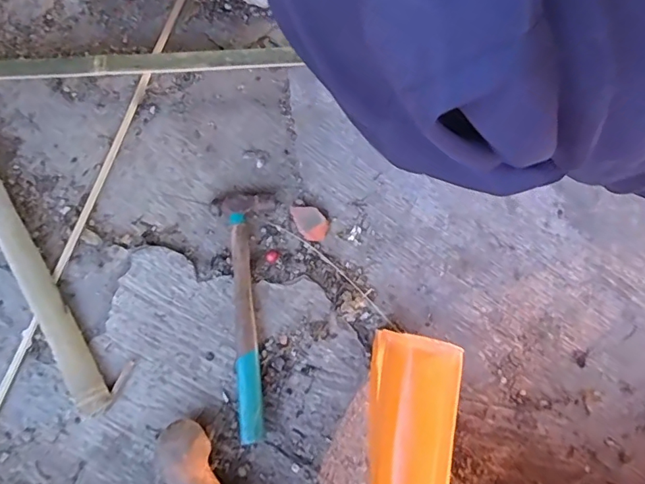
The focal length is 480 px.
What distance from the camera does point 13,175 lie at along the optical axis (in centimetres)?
62.2

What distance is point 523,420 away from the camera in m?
0.543

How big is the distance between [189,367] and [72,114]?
1.234 ft

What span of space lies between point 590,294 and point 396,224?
23.2 centimetres

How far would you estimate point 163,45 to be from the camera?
657mm

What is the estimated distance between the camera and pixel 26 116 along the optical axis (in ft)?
2.121

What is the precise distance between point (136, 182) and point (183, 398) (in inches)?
10.88

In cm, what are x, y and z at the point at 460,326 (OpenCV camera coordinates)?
(16.0, 9.8, 56.8)

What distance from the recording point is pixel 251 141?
24.94 inches

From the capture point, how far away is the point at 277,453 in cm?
55.1

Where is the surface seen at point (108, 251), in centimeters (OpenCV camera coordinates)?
(-26.5, 1.0, 59.7)

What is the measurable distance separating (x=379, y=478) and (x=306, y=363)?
286mm

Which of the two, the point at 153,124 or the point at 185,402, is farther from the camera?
the point at 153,124

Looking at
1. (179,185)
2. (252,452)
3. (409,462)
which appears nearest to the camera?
(409,462)

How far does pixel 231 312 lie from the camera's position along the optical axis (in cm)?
57.8

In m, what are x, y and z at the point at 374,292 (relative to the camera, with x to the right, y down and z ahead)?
(0.063, 0.060, 0.588)

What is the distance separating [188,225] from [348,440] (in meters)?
0.319

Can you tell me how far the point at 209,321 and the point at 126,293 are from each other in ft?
0.347

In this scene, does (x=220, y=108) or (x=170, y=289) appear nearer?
(x=170, y=289)

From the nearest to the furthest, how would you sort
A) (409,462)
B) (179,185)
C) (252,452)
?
(409,462)
(252,452)
(179,185)

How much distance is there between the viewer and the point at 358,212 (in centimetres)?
60.9

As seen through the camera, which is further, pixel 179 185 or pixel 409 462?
pixel 179 185

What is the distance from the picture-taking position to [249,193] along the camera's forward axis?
0.615m
